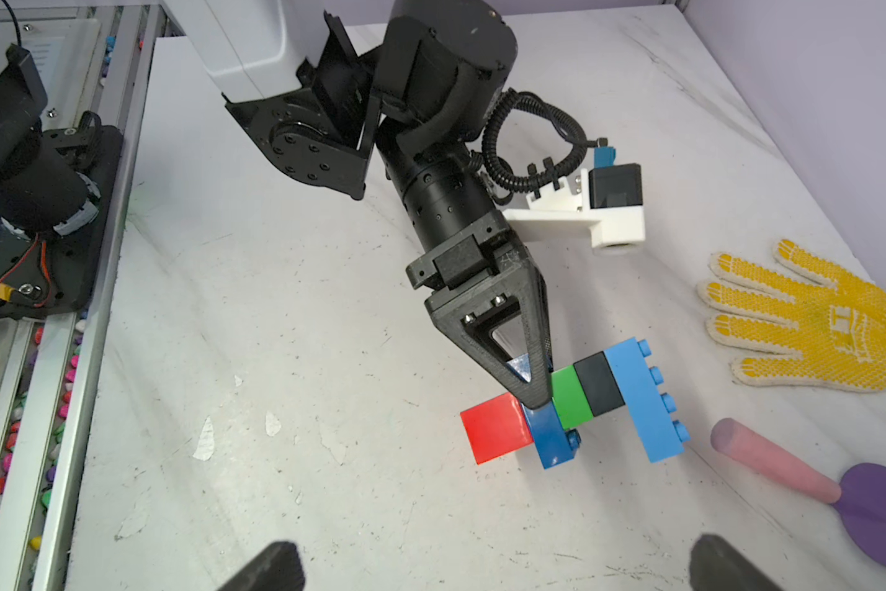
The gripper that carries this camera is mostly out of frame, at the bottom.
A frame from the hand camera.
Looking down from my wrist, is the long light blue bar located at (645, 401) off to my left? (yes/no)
no
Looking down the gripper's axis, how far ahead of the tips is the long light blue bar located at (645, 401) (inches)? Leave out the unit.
4.8
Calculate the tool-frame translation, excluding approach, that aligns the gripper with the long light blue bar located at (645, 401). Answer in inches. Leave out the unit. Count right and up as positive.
[3.2, -1.9]
